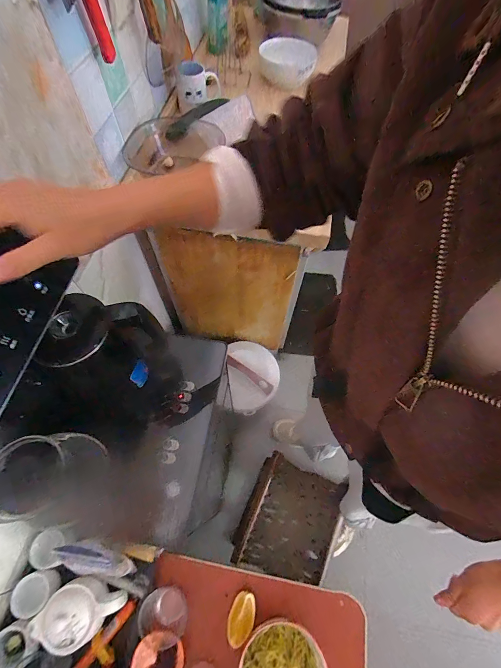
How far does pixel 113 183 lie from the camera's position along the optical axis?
0.670 meters

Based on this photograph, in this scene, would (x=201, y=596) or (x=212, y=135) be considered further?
(x=212, y=135)

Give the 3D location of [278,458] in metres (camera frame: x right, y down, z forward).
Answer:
(0.081, 0.364, 0.896)

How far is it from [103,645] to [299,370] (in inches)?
38.11

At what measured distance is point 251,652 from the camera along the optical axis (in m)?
0.523

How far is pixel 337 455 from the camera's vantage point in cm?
97.6

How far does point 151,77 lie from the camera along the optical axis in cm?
72.7

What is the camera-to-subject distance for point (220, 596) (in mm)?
626

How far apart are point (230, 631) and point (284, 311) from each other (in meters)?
0.761

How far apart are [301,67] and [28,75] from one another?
82.1cm

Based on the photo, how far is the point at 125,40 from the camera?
0.612 meters

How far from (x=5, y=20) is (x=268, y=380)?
3.040 feet

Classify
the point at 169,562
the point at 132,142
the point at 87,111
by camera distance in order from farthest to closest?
the point at 132,142 → the point at 169,562 → the point at 87,111

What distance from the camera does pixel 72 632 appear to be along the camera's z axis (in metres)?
0.514

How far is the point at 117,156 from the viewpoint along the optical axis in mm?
668

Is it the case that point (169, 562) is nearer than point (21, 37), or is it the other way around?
point (21, 37)

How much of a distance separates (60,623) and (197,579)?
9.54 inches

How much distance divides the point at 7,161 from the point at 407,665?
1.781m

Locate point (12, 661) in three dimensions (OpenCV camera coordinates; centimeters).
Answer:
(-40.2, 55.3, 51.7)

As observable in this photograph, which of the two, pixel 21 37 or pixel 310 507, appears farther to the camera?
pixel 310 507

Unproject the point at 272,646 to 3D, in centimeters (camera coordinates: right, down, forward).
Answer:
(3.7, 53.1, 52.1)

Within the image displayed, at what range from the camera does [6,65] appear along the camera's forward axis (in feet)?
1.308

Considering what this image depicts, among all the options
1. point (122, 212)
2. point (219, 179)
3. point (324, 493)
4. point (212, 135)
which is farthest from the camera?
point (324, 493)
